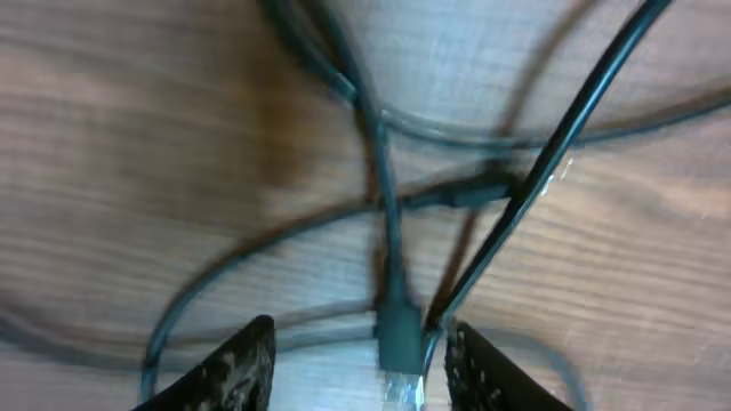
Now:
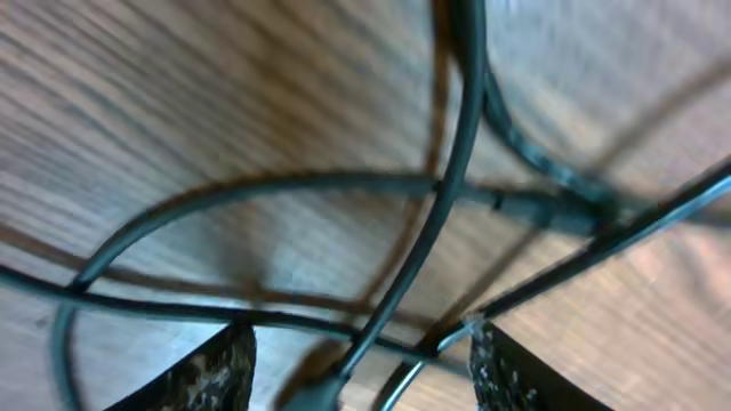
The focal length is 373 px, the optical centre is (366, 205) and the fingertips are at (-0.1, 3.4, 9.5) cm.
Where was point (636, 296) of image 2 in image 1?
[597, 240]
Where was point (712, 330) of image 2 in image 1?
[701, 242]
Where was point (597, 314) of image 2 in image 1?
[570, 266]
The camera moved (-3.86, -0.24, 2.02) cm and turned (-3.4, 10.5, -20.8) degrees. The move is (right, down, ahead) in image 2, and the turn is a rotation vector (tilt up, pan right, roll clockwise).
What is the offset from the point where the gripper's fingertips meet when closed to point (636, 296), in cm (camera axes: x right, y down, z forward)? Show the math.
Same point in image 1: (597, 240)
Lens distortion: small
Without the rotation = (597, 240) rotated by (3.4, -10.5, 20.8) degrees = (491, 277)
Shift in x = 491 − 636 = -145 px
Pixels from centre = 491 − 366 = 125 px
Depth = (focal length × move right − pixels from centre × move ahead) ÷ shift = (373 × (-3.86) − 125 × 2.02) ÷ (-145) = (-1439.78 − 252.5) ÷ (-145) = -1692.28 ÷ (-145) = 11.7 cm
Right of the camera = (x − centre x) × depth ÷ focal length = (636 − 366) × 11.7 ÷ 373 = 8.5 cm
Down from the camera = (y − centre y) × depth ÷ focal length = (296 − 205) × 11.7 ÷ 373 = 2.9 cm
Offset = (right, down, depth) − fingertips = (8.5, 2.9, 11.7) − (-0.1, 3.4, 9.5) = (8.6, -0.5, 2.2) cm
If I closed now, would that point be between the fingertips? no
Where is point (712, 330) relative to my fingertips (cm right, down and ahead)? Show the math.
Same point in image 1: (701, 242)
Lens distortion: small
Without the rotation = (701, 242) rotated by (3.4, -10.5, 20.8) degrees = (567, 307)
Shift in x = 567 − 712 = -145 px
Pixels from centre = 567 − 366 = 201 px
Depth = (focal length × move right − pixels from centre × move ahead) ÷ shift = (373 × (-3.86) − 201 × 2.02) ÷ (-145) = (-1439.78 − 406.02) ÷ (-145) = -1845.8 ÷ (-145) = 12.7 cm
Right of the camera = (x − centre x) × depth ÷ focal length = (712 − 366) × 12.7 ÷ 373 = 11.8 cm
Down from the camera = (y − centre y) × depth ÷ focal length = (330 − 205) × 12.7 ÷ 373 = 4.3 cm
Offset = (right, down, depth) − fingertips = (11.8, 4.3, 12.7) − (-0.1, 3.4, 9.5) = (11.9, 0.9, 3.2) cm
If I closed now, would that point be between the fingertips? no
